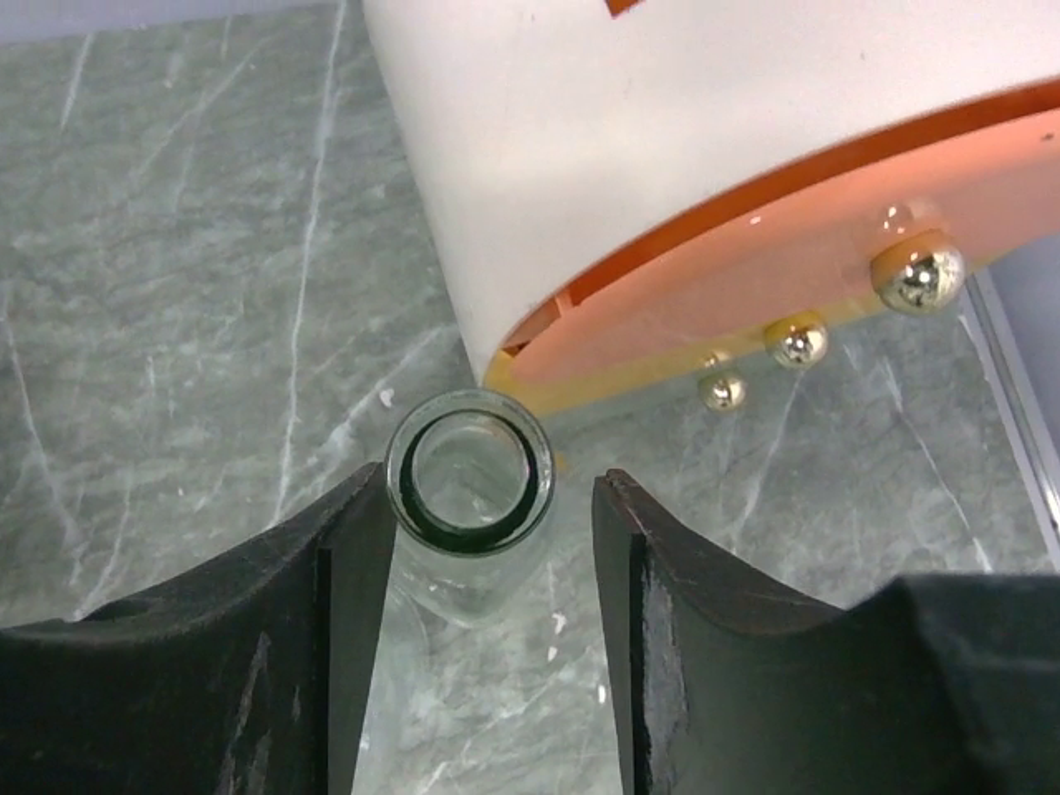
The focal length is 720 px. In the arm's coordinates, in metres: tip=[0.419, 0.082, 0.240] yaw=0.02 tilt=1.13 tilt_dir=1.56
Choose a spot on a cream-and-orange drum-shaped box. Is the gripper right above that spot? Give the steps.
Cream-and-orange drum-shaped box: pixel (722, 173)
Where the gripper would land: (495, 484)
Gap right in the image ≈ 0.049 m
Gap up in the image ≈ 0.067 m
Image right, in the arm's axes = (cos(yaw), sin(yaw)) = (cos(0.02), sin(0.02)) = (1.000, 0.020)
Image up, in the arm's axes = (-sin(yaw), cos(yaw)) = (-0.020, 1.000)
Move = gap right × image right + gap up × image up = 0.049 × (1.000, 0.020) + 0.067 × (-0.020, 1.000) = (0.048, 0.068) m
Goal = tip + move = (0.419, 0.082) + (0.048, 0.068) = (0.467, 0.150) m
Distance to move = √(0.048² + 0.068²) = 0.083 m
Lined up (within 0.02 m)? 0.083 ≥ 0.02, so no
